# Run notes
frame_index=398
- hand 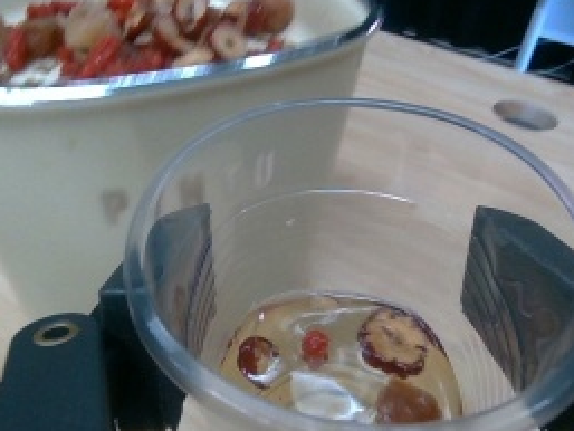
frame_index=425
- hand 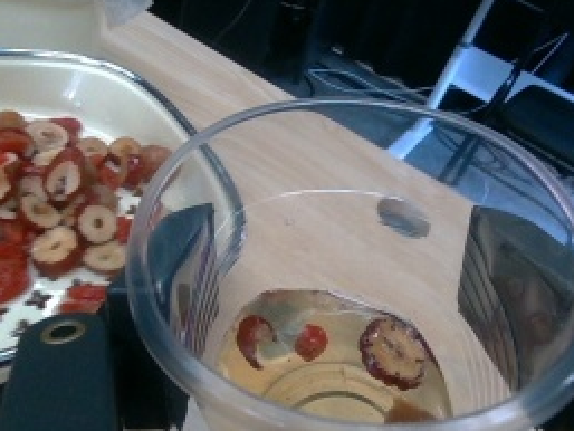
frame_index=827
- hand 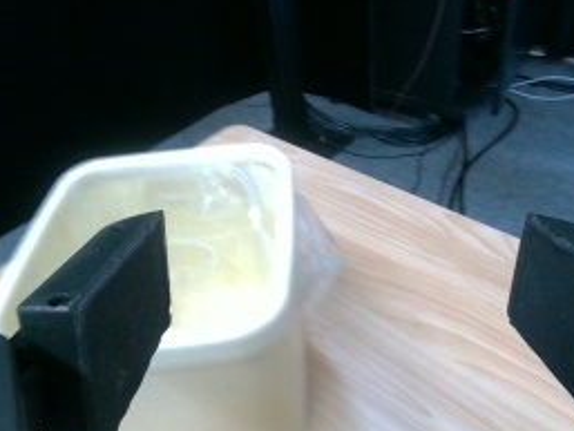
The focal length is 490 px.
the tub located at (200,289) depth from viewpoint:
0.407 metres
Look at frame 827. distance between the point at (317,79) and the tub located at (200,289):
1.287 metres
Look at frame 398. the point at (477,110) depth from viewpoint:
0.382 metres
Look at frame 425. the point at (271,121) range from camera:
0.108 metres
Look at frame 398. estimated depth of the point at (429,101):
0.391 metres
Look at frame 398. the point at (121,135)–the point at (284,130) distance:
0.046 metres
